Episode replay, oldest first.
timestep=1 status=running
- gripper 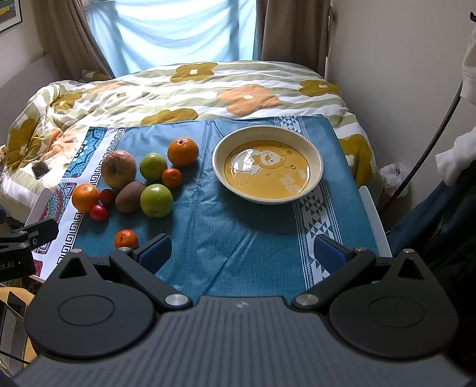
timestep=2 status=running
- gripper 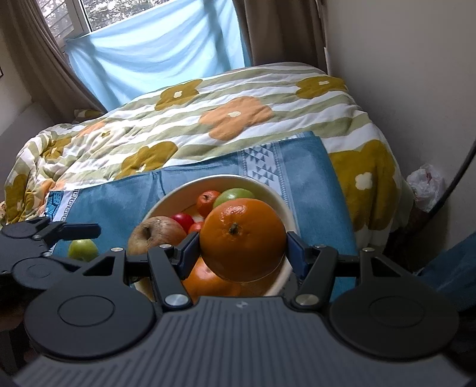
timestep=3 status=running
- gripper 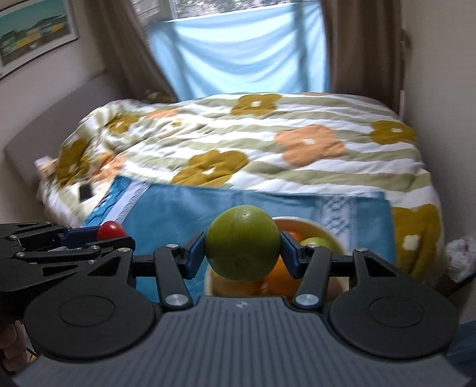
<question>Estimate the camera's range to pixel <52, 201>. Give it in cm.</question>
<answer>85</answer>
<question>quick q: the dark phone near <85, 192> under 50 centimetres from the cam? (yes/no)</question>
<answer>No</answer>
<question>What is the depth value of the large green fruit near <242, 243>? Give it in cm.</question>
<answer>12</answer>
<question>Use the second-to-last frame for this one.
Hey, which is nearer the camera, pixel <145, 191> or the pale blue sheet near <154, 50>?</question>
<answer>pixel <145, 191></answer>
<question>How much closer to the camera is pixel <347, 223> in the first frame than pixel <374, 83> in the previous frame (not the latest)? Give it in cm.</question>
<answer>45</answer>
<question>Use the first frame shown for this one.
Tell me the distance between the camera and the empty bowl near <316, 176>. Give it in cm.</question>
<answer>37</answer>
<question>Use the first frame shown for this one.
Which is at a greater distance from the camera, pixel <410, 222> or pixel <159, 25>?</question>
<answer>pixel <159, 25></answer>
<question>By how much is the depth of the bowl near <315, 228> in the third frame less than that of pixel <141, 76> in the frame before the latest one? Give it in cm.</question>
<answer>108</answer>
